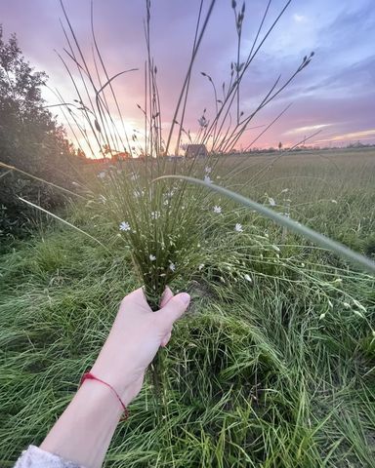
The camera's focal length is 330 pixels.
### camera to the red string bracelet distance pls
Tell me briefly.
0.32 meters.

